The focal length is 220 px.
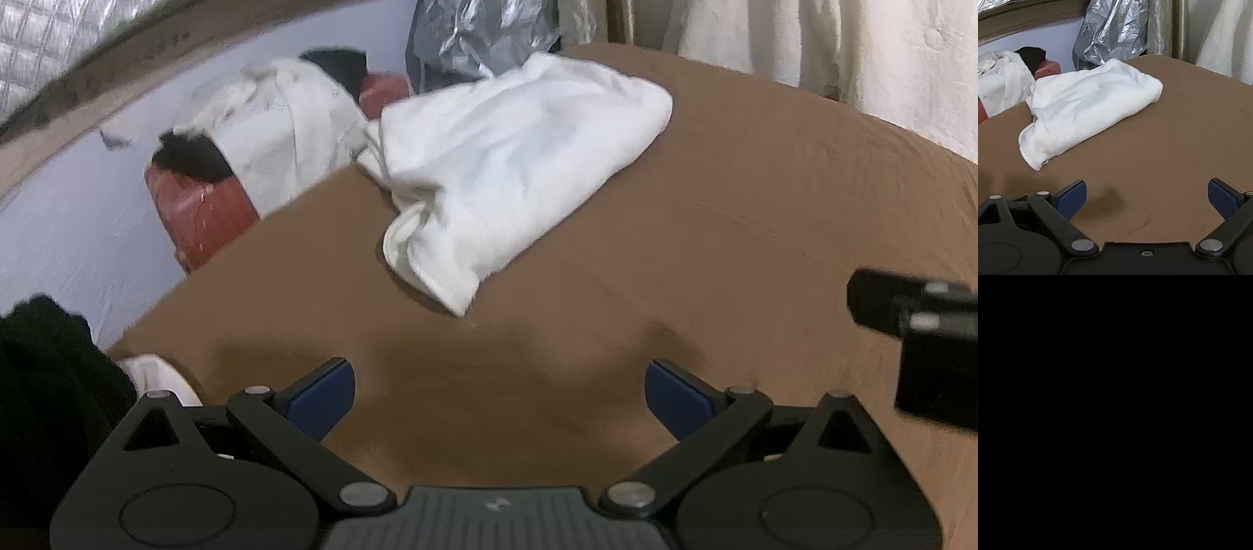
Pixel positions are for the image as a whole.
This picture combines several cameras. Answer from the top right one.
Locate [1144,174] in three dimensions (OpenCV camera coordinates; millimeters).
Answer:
(53, 68, 397)

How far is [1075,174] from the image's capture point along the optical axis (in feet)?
1.352

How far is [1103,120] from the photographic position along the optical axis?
1.665 ft

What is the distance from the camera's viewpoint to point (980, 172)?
432mm

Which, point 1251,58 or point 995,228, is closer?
point 995,228

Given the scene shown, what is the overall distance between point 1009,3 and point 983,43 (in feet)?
0.797

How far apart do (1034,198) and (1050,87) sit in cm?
55.4

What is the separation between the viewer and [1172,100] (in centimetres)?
57.6

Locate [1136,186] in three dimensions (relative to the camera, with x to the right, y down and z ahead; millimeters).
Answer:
(36, 87, 377)

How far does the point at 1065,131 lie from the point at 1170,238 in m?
0.305

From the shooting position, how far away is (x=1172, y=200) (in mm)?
345

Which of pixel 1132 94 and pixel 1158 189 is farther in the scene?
pixel 1132 94

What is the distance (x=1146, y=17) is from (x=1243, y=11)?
1.996ft

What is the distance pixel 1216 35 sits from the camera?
85.5 centimetres

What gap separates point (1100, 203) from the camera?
35.6 cm

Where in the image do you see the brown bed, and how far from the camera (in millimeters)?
(1208, 140), 439 millimeters

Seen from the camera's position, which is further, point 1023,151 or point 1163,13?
point 1163,13

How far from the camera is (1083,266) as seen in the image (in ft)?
0.163
